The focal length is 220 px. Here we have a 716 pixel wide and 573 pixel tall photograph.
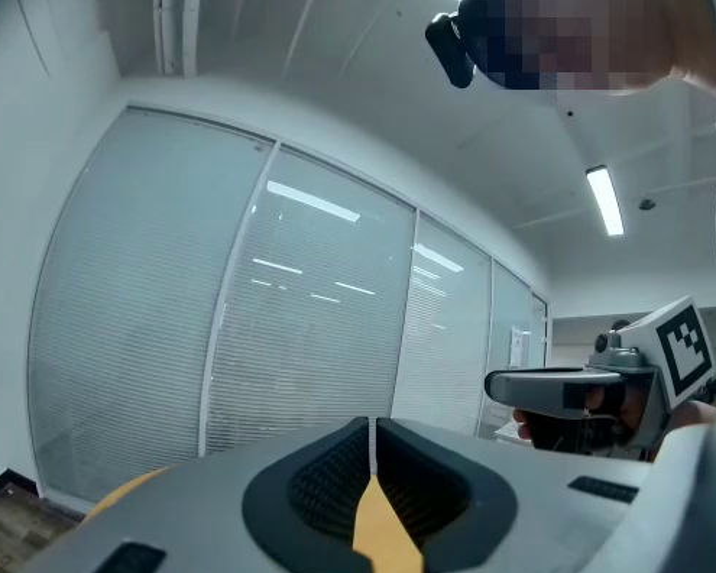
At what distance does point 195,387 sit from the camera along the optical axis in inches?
33.82

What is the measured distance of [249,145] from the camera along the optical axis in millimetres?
1183

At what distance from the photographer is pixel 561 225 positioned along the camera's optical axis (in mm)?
2700

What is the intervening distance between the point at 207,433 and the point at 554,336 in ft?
16.251

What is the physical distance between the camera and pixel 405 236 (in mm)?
1620

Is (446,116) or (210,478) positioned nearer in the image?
(210,478)

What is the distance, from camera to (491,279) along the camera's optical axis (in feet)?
6.928

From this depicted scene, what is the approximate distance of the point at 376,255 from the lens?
57.71 inches

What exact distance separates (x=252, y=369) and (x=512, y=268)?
9.670 ft

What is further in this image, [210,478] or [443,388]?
[443,388]

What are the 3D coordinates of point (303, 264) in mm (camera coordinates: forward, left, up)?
(1228, 311, 130)

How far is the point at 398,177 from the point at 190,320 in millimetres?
1732

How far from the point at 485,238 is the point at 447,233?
26.40 inches

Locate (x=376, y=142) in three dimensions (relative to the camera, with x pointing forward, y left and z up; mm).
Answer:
(1670, -141, 1203)

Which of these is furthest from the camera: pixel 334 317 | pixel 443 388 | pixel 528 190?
pixel 528 190

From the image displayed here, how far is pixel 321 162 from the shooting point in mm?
1393

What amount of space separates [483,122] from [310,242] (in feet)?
7.332

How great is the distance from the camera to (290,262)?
3.918ft

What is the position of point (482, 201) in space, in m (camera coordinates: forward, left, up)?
(2.292, -1.439, 1.032)

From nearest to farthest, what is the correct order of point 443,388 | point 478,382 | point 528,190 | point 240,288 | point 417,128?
point 240,288
point 443,388
point 478,382
point 417,128
point 528,190

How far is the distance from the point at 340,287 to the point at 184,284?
0.836m

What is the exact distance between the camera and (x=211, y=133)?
107.5 cm
